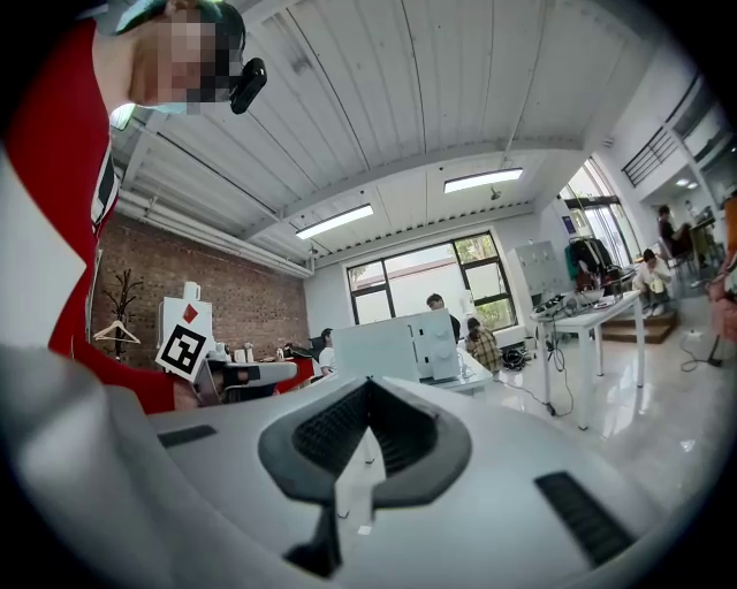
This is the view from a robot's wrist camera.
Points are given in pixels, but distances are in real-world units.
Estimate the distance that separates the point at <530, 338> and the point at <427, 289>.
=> about 7.3 feet
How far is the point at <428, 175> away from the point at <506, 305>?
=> about 9.9 feet
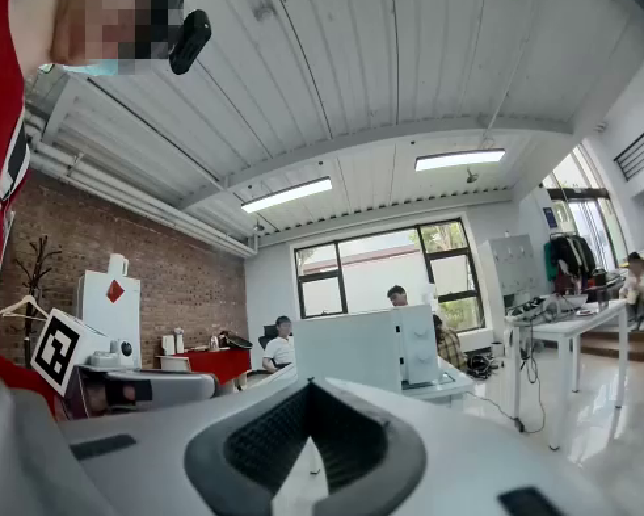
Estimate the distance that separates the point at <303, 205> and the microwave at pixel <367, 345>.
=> about 9.8 feet
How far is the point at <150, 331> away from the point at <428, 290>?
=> about 13.6 feet
